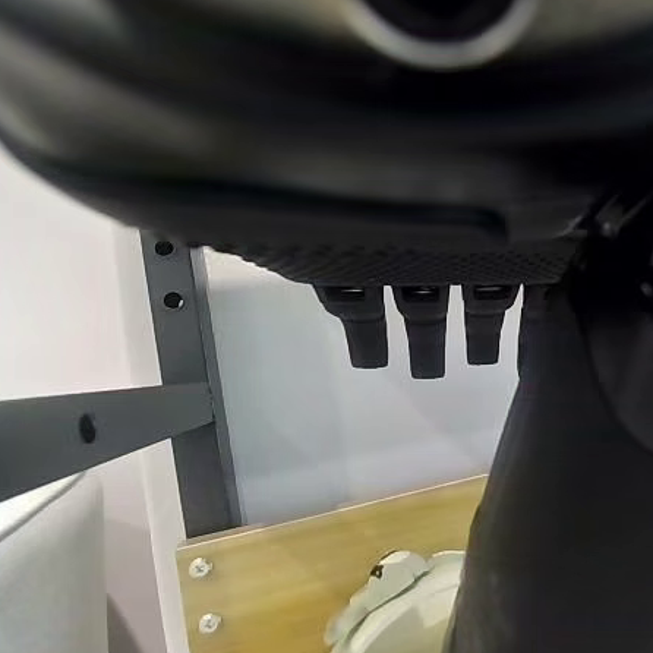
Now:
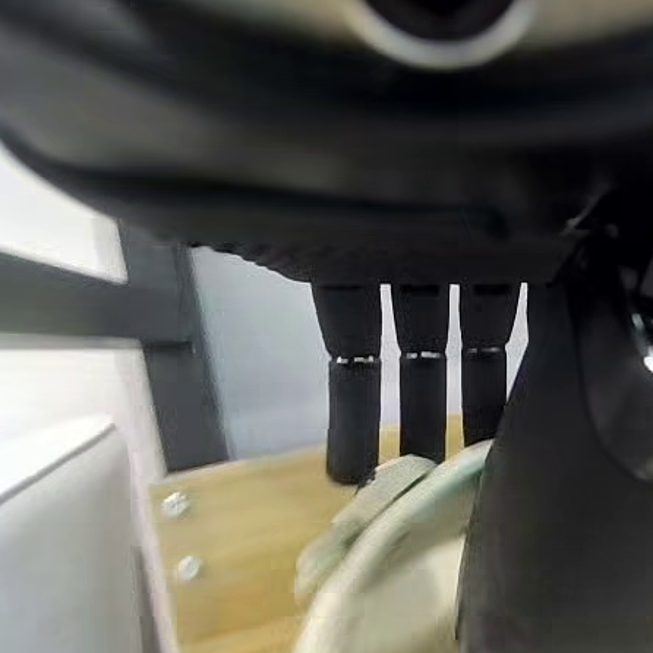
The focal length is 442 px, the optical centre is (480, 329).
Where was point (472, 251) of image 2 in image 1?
on the gripper
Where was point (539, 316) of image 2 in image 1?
on the gripper
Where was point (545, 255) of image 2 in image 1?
on the gripper
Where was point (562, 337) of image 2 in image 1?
on the gripper
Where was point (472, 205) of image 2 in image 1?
on the gripper
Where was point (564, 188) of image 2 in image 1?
on the gripper
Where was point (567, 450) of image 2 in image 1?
on the gripper
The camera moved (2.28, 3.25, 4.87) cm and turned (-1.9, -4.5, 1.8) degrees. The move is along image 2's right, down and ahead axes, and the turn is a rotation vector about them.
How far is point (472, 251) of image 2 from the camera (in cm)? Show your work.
Match in image 1: it moves with the camera, so can't triangulate
Estimated depth ≈ 6.9 cm
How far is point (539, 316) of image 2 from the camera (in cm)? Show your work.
Match in image 1: it moves with the camera, so can't triangulate
Estimated depth ≈ 6.8 cm
